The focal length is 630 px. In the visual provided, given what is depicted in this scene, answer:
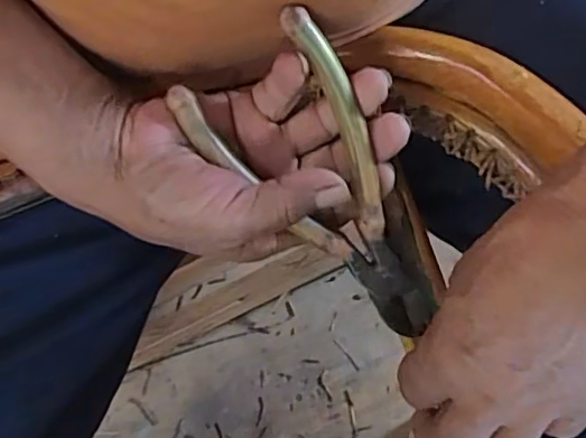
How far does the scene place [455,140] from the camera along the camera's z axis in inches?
12.72

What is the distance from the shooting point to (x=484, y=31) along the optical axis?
1.052 ft

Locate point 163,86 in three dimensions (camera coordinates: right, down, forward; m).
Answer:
(-0.066, -0.067, 0.324)

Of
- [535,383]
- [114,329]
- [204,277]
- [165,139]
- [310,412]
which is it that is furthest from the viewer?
[310,412]

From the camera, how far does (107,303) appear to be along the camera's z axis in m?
0.369

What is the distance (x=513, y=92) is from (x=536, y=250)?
0.332 ft

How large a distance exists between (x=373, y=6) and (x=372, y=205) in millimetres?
93

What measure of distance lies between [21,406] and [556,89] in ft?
1.073

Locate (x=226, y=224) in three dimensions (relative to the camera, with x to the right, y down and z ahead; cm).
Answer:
(-2.8, 0.2, 27.3)

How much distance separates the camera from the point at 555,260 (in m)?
0.227

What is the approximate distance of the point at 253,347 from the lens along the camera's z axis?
0.700 m

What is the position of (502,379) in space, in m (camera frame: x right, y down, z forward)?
(0.080, 0.061, 0.242)

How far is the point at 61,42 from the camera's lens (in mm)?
294

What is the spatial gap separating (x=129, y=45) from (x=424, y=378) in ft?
0.646

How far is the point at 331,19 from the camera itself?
11.35 inches

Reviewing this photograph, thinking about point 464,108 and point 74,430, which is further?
point 74,430

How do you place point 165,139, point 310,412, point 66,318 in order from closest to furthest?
point 165,139 → point 66,318 → point 310,412

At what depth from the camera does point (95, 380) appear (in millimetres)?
404

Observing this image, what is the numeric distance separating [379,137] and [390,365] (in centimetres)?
44.8

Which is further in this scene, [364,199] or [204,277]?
[204,277]

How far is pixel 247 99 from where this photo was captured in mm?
303

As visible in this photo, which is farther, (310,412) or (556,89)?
(310,412)
